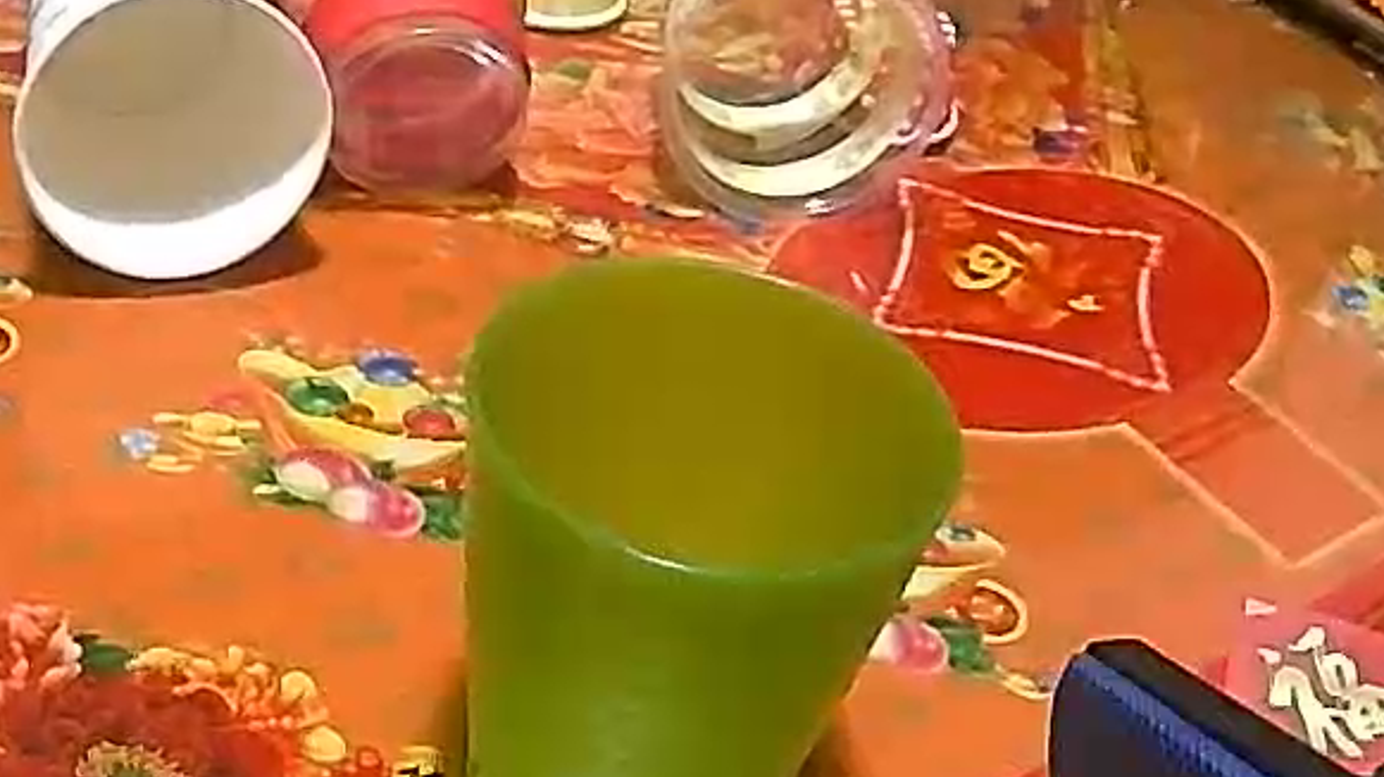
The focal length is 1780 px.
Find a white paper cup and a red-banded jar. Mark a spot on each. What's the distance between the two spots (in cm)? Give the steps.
White paper cup: pixel (165, 98), depth: about 37.8 cm
Red-banded jar: pixel (403, 15), depth: about 40.8 cm
Difference across the image: about 5.5 cm
Depth difference = 40.8 - 37.8 = 3.0 cm
Straight-line distance = sqrt(difference across the image^2 + depth difference^2) = sqrt(5.5^2 + 3.0^2) = 6.3 cm
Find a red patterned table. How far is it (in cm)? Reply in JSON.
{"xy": [1306, 468], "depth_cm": 39.0}
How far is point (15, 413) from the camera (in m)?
0.35
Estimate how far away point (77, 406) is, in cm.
35.9
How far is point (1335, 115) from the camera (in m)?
0.56
